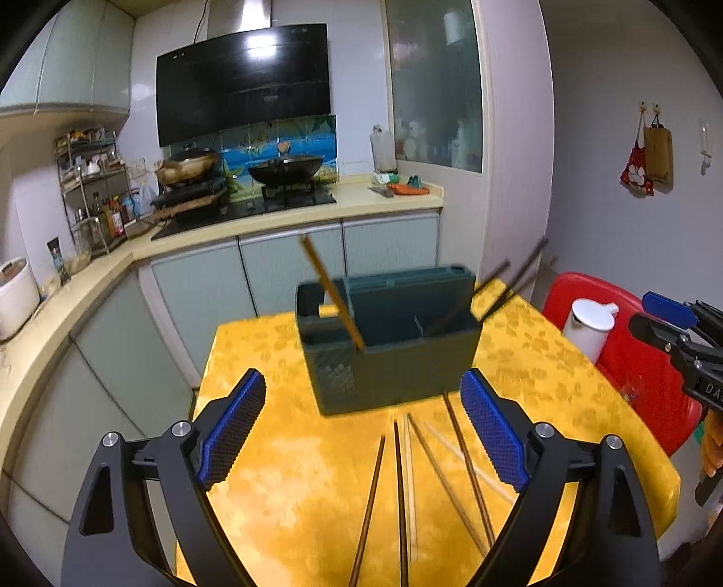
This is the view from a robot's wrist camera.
What depth does the camera see pixel (x=148, y=426) at? In centimeters, please. Format: JSON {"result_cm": 67.8}
What depth does the camera see pixel (x=362, y=514) at? In centimeters, please. Format: JSON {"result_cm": 23.0}
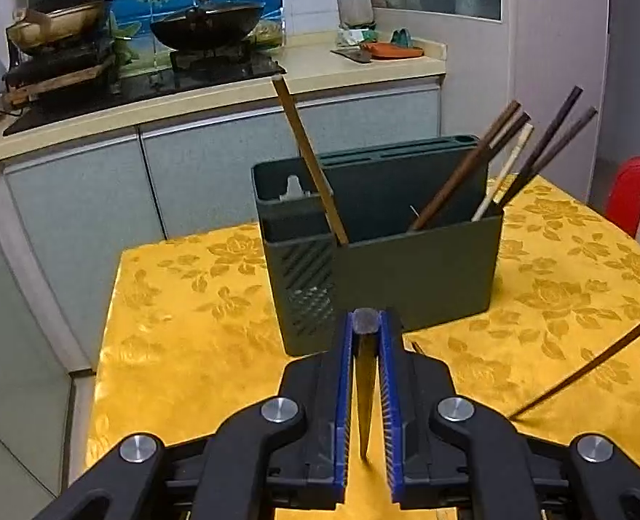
What depth does the camera see pixel (x=207, y=265) at? In centimeters, please. Format: JSON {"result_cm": 55.7}
What depth does the camera see pixel (x=586, y=344) at? In centimeters, please. Format: JSON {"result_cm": 37.6}
